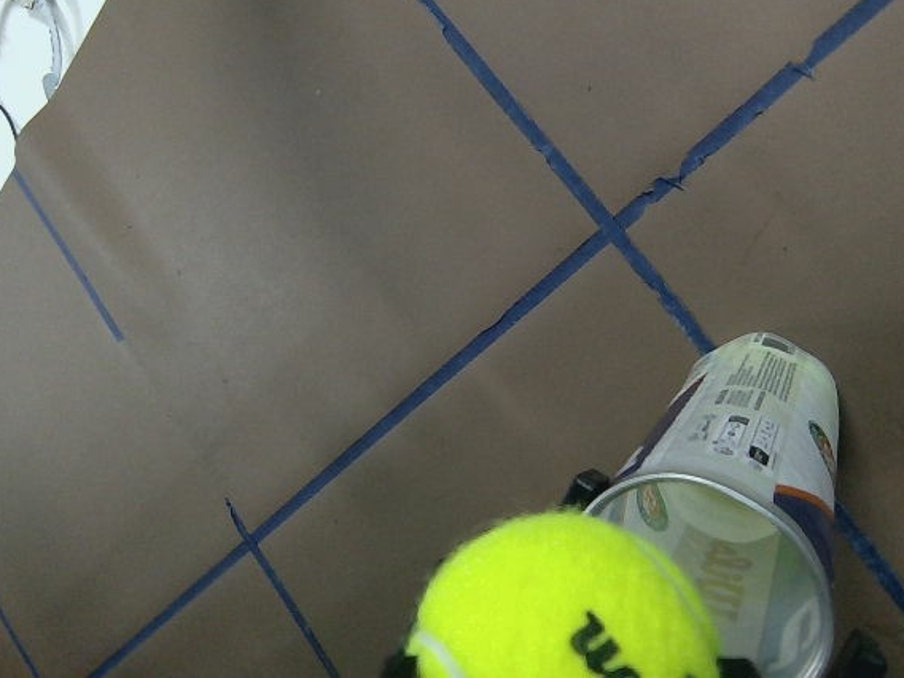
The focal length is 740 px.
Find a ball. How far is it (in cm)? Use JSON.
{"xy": [561, 594], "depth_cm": 13.1}
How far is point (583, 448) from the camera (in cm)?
45.1
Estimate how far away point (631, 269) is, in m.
0.420
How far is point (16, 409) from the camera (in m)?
0.725
